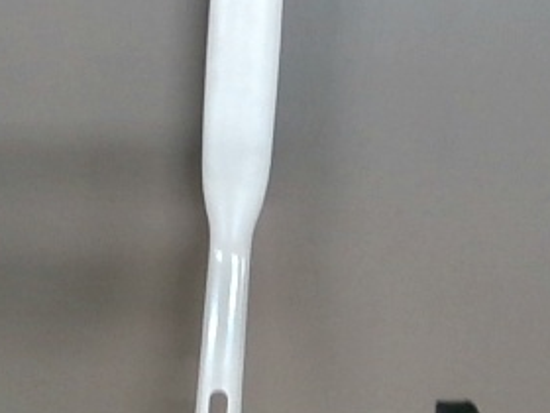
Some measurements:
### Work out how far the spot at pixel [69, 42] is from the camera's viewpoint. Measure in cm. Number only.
44.5

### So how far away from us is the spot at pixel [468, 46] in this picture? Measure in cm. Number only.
45.4

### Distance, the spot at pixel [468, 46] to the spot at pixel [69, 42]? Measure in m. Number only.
0.239

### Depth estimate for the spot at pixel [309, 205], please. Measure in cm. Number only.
47.7

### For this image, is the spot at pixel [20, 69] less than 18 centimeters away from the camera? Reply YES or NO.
NO

